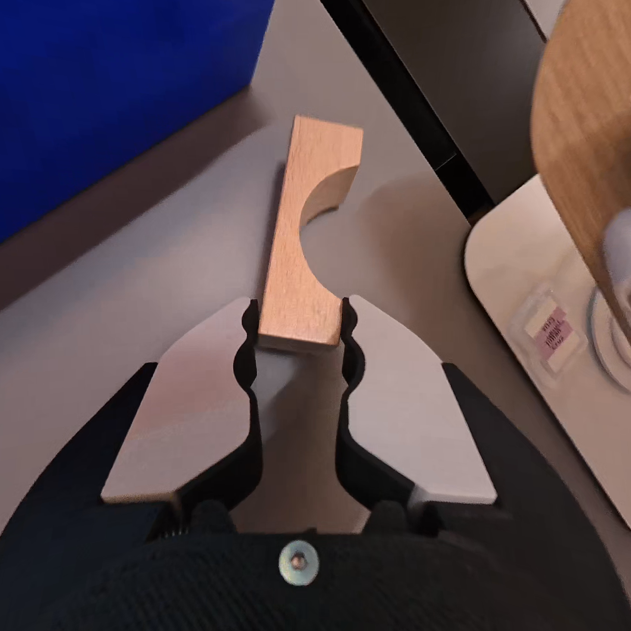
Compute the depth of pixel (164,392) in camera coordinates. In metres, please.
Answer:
Estimated at 0.082 m.
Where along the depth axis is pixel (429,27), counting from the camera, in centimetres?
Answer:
I'd estimate 19.5 cm.
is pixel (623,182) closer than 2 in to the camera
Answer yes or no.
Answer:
no
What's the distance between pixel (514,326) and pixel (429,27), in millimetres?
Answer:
I'd say 169 mm.
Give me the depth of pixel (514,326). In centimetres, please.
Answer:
It's 19.5 cm away.
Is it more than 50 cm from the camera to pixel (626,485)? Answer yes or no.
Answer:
no
